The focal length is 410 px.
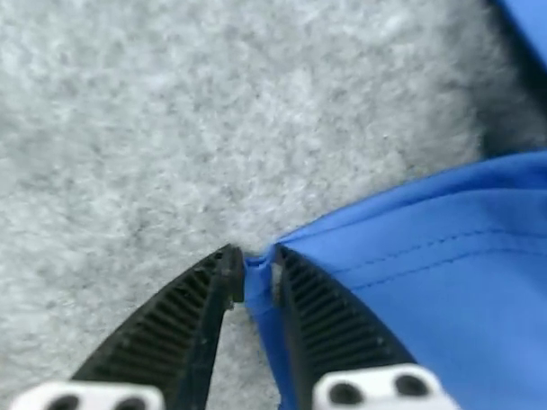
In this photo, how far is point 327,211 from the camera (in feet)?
0.392

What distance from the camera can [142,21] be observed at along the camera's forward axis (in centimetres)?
9.0

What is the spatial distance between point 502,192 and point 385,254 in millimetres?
37

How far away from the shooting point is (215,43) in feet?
0.308

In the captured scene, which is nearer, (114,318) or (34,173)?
(34,173)

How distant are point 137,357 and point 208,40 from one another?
72 millimetres

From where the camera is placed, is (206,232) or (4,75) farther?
(206,232)

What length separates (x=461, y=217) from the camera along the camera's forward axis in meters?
0.122

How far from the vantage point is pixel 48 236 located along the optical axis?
110 mm

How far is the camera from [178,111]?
10.0cm

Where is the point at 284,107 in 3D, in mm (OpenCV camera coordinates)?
(3, -25, 103)

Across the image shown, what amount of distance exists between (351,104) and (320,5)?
25 millimetres

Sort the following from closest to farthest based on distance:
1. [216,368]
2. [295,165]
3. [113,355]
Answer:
[113,355] < [295,165] < [216,368]

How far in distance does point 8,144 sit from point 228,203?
0.056m

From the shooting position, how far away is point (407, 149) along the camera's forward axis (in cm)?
11.4

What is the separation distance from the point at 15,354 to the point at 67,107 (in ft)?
0.270

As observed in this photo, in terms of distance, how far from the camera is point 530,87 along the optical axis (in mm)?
111

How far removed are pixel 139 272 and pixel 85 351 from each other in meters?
0.036

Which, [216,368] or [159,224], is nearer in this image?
[159,224]

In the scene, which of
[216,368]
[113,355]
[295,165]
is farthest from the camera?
[216,368]

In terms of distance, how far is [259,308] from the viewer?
0.405ft

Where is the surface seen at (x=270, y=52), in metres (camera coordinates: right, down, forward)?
(-0.001, -0.036, 0.096)

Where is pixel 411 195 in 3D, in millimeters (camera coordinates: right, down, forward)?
(40, -3, 119)
